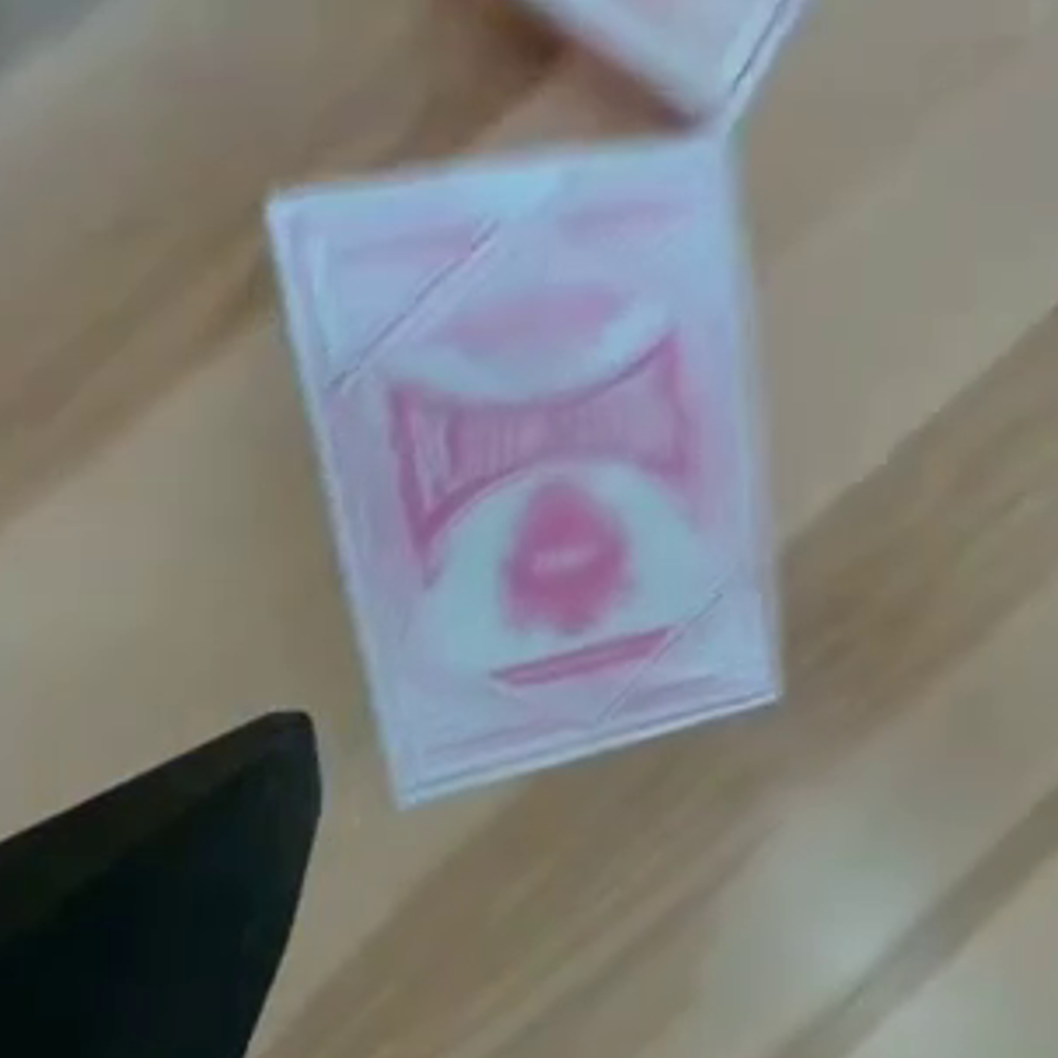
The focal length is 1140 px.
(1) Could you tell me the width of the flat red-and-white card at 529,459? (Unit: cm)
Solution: 6.5
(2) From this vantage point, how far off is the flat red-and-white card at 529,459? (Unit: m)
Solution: 0.165
